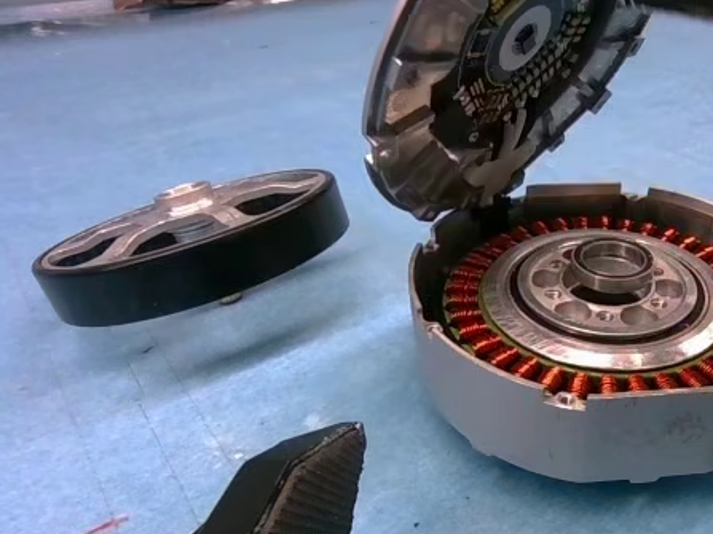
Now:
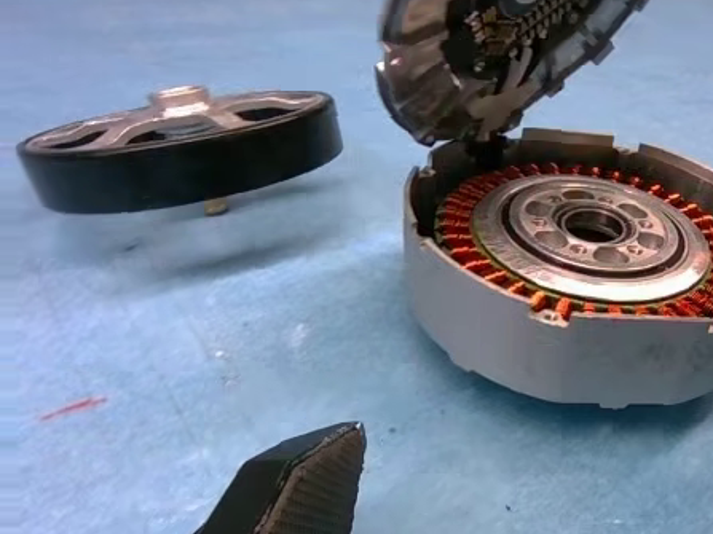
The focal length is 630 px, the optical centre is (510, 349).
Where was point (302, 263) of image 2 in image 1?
[317, 348]
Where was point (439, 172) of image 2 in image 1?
[444, 244]
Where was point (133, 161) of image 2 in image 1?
[139, 272]
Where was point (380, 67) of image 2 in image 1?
[369, 160]
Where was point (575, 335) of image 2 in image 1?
[593, 417]
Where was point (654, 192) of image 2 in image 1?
[668, 237]
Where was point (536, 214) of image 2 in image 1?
[543, 284]
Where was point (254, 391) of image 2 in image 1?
hidden
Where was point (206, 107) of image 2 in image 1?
[210, 202]
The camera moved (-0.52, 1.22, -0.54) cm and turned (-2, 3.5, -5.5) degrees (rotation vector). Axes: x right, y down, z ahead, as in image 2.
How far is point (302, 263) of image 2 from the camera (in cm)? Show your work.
Match in image 1: (317, 348)
Lens distortion: small
Corrected for the turn = (317, 348) rotated by (2, -3.5, 5.5) degrees = (276, 305)
Disparity in y = 305 - 263 = 42 px
Pixels from centre = 305 - 349 = -44 px
Depth = (focal length * move down - pixels from centre * move ahead) / disparity = (630 * 1.22 - (-44) * (-0.54)) / 42 = (768.6 - 23.76) / 42 = 744.84 / 42 = 17.7 cm
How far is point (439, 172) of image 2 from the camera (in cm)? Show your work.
Match in image 1: (444, 244)
Lens distortion: small
Corrected for the turn = (444, 244) rotated by (2, -3.5, 5.5) degrees = (416, 213)
Disparity in y = 213 - 172 = 41 px
Pixels from centre = 213 - 349 = -136 px
Depth = (focal length * move down - pixels from centre * move ahead) / disparity = (630 * 1.22 - (-136) * (-0.54)) / 41 = (768.6 - 73.44) / 41 = 695.16 / 41 = 17.0 cm
